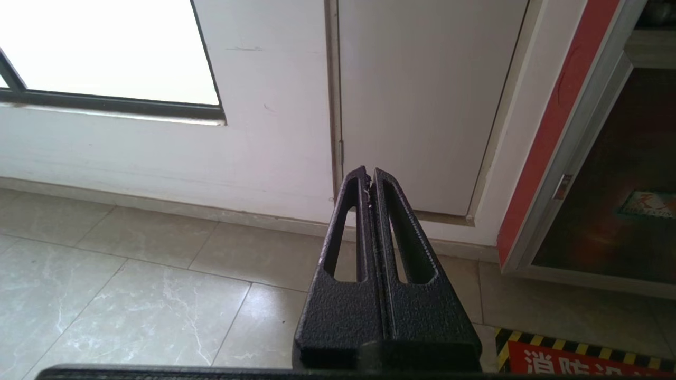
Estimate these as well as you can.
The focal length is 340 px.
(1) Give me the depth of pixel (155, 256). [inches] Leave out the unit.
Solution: 59.3
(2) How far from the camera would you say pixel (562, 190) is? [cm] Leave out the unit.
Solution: 95.1
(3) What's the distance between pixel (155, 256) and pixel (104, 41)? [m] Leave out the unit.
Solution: 0.871
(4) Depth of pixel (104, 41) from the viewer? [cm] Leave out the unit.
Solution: 126.7
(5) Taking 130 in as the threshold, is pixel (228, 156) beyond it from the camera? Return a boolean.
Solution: false
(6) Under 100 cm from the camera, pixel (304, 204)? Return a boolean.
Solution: false
